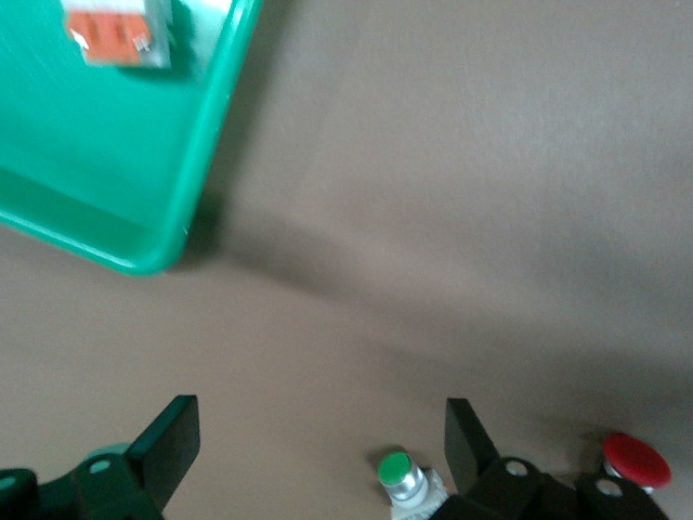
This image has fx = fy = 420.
1. Output the position of the green-topped button minus the position of the fingertips, along camera axes x right, y down, z forward, in inches.
(1.6, 2.9, 4.6)
